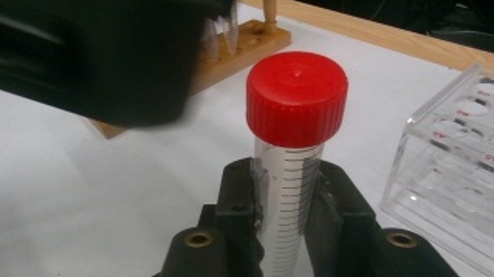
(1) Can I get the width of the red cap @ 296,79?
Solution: Probably around 1.6 cm.
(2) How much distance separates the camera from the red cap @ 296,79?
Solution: Looks like 5.6 cm.
